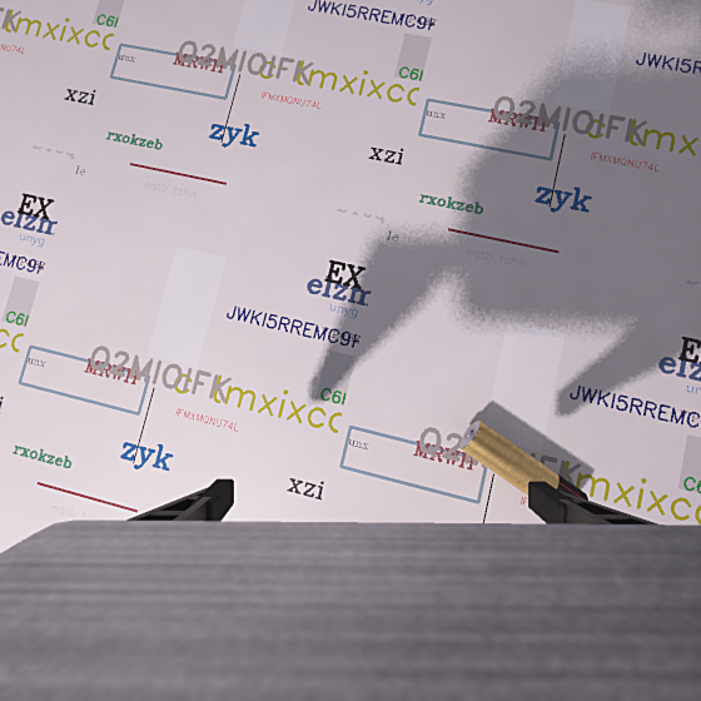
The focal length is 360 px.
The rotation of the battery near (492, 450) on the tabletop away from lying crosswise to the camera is 35 deg.
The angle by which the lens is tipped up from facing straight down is 6 deg.
